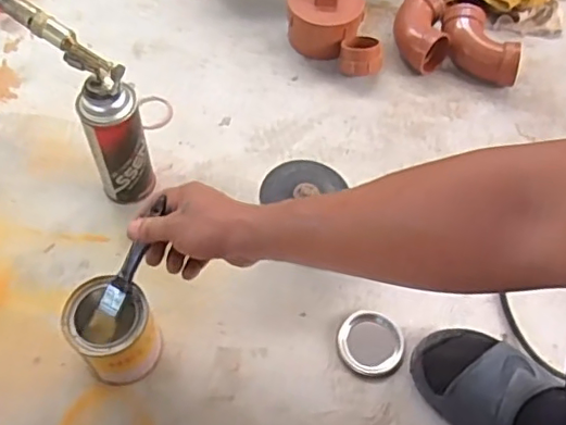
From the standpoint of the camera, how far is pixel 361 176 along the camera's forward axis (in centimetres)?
79.7

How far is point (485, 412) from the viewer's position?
0.601 metres

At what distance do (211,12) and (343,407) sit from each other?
0.628 metres

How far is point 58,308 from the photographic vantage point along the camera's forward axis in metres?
0.689

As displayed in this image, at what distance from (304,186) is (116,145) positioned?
0.698ft

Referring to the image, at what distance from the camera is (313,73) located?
892mm

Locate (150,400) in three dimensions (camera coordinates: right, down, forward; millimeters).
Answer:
(-139, 196, 645)

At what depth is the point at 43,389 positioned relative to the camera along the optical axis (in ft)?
2.119

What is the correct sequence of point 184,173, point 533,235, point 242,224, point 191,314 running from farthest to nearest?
1. point 184,173
2. point 191,314
3. point 242,224
4. point 533,235

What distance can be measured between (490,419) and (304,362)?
0.194 m

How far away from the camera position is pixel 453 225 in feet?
1.358

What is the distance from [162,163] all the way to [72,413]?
0.326 meters

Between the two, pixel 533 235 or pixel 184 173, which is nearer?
pixel 533 235

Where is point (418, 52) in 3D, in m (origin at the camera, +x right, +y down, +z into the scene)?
(0.192, -0.226, 0.873)

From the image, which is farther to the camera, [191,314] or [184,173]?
[184,173]

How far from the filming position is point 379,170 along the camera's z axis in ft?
2.639

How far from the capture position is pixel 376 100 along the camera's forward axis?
0.864 meters

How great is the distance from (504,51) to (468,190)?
519 mm

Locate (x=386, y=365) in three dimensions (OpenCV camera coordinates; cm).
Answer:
(10.9, 16.2, 66.1)

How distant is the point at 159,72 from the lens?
88.5 centimetres

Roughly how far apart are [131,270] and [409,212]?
0.290 meters

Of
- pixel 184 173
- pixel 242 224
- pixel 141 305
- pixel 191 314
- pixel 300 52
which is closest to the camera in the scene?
pixel 242 224

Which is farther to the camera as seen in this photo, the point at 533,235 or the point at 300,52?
the point at 300,52
